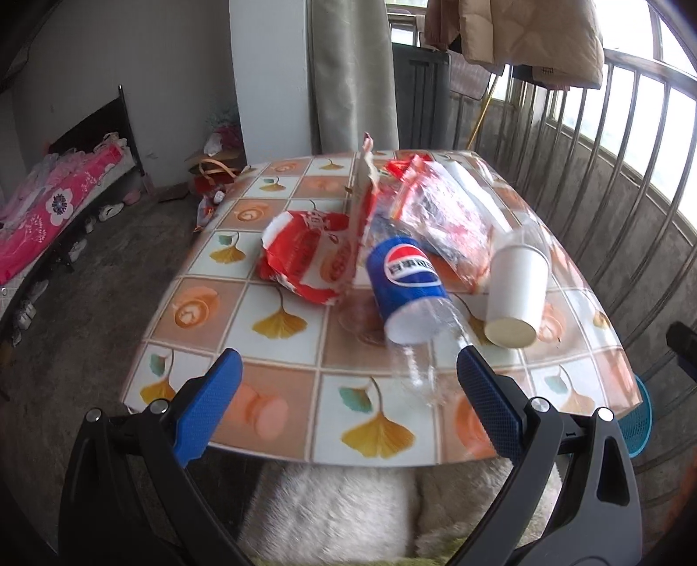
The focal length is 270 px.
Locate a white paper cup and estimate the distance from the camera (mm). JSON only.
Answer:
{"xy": [516, 296], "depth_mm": 206}

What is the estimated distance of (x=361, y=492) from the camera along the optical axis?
0.167 meters

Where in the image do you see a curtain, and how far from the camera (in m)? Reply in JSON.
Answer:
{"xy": [349, 72], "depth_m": 0.708}

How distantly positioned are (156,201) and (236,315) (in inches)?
76.38

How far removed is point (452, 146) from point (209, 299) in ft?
5.539

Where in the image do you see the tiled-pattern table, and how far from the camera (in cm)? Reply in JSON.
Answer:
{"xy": [279, 383], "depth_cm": 21.0}

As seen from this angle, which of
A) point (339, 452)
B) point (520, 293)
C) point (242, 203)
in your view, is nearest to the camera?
point (339, 452)

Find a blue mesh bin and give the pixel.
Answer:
(638, 418)

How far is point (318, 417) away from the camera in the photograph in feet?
0.624

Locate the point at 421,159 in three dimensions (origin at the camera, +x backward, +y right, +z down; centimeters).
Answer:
(-32.2, 9.6, -16.4)

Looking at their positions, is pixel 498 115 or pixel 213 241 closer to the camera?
pixel 213 241

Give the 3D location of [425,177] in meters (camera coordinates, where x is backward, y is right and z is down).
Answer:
(-0.292, 0.091, -0.124)

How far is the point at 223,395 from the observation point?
8.7cm

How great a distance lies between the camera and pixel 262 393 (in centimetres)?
20.3

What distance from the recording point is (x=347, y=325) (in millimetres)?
255

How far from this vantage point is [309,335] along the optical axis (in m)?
0.247

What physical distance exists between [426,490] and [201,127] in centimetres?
204.8

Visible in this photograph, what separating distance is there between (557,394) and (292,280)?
298mm

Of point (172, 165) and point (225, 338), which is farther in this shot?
point (172, 165)

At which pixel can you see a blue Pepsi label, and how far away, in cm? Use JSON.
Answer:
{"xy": [408, 286], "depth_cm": 20.5}

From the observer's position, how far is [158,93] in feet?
3.810

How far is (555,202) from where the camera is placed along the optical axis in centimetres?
97.5
